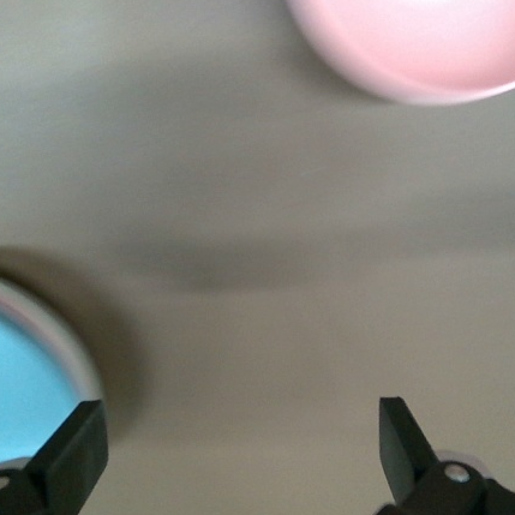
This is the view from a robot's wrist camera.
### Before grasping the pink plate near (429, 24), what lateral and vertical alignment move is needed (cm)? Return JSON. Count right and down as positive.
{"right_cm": 9, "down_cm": -15}

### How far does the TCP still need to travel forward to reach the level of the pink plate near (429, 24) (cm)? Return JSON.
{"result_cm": 8}

